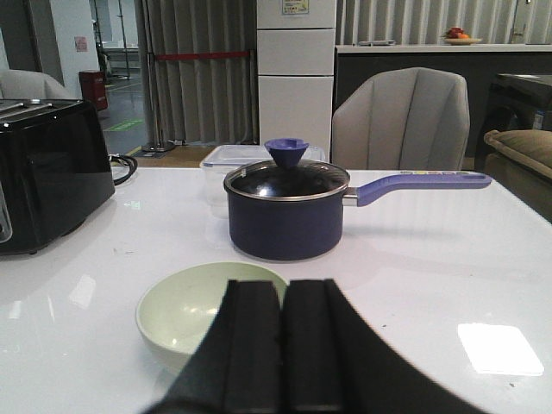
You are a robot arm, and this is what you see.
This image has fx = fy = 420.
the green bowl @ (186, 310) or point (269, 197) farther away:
point (269, 197)
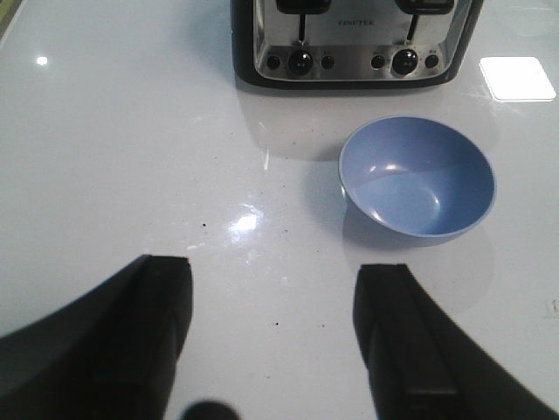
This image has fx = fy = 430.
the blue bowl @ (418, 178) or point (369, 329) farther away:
the blue bowl @ (418, 178)
